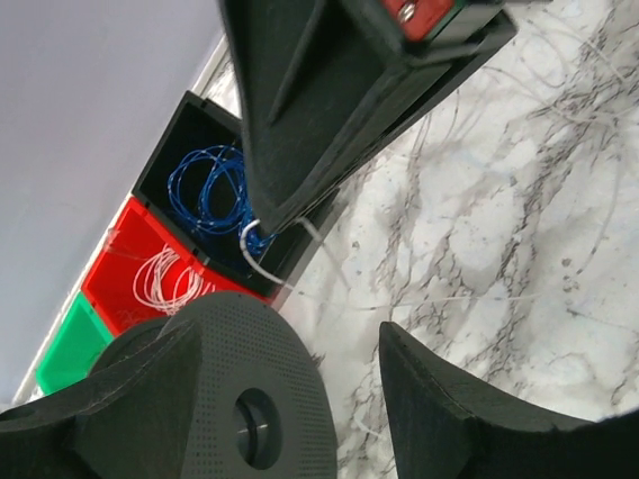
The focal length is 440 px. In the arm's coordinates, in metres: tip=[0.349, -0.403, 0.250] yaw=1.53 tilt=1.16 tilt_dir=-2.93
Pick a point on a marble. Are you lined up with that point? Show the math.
Marble: at (516, 207)
Going straight down, the gripper lands at: (450, 354)
Gap right in the picture ≈ 0.059 m
Gap up in the picture ≈ 0.108 m
Picture right, in the arm's axes = (cos(yaw), sin(yaw)) = (cos(1.53), sin(1.53)) = (0.041, 0.999)
Picture up, in the arm's axes = (-sin(yaw), cos(yaw)) = (-0.999, 0.041)
Move = gap right * picture right + gap up * picture up = 0.059 * (0.041, 0.999) + 0.108 * (-0.999, 0.041) = (-0.105, 0.063) m
Target = tip + move = (0.349, -0.403) + (-0.105, 0.063) = (0.244, -0.340) m
Length of the move = sqrt((-0.105)^2 + 0.063^2) = 0.122 m
Lined up (within 0.02 m)? 0.122 >= 0.02, so no
